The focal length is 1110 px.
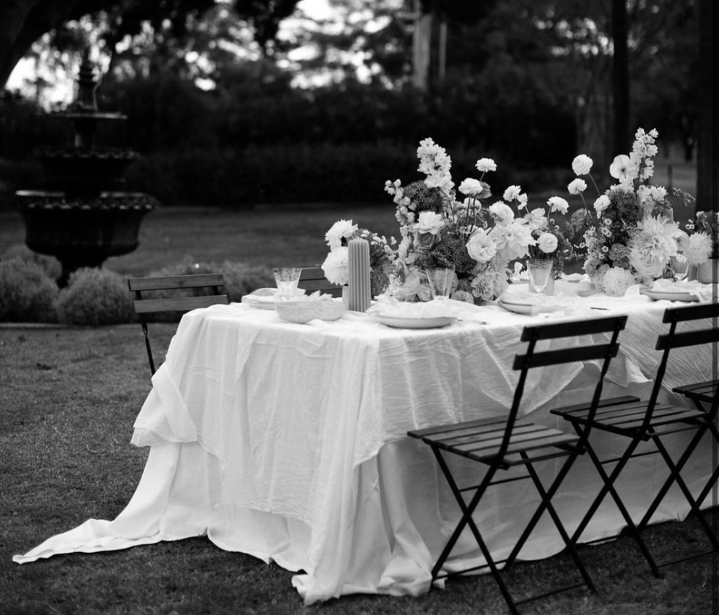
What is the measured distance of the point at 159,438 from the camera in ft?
16.7

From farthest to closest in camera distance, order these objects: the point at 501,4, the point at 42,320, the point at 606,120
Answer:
the point at 501,4 > the point at 606,120 > the point at 42,320

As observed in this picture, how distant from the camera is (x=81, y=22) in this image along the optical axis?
35.1 metres

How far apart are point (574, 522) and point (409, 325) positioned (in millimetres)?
1351

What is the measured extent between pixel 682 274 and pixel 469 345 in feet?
7.58

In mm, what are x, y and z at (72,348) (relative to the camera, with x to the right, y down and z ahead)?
(-2616, 372, 10102)

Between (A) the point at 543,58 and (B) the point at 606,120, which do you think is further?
(A) the point at 543,58

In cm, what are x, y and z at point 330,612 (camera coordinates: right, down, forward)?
(-11, 114, 414)

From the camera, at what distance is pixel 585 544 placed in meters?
4.94

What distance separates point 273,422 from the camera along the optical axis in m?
4.62

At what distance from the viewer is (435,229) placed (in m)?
5.12

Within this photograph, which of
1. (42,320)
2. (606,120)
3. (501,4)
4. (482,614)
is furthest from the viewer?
(501,4)

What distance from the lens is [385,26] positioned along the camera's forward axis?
42531 millimetres

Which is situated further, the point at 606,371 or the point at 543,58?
the point at 543,58

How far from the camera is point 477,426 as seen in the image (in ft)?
14.5

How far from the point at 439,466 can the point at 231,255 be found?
14675 mm

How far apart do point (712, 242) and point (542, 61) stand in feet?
98.0

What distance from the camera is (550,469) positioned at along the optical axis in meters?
5.03

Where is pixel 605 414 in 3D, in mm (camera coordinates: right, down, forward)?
(1064, 464, 4797)

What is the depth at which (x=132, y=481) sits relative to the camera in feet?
19.6

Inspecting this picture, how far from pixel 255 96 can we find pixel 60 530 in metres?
26.6

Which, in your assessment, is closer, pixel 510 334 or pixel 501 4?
pixel 510 334

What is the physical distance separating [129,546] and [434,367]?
1.62 meters
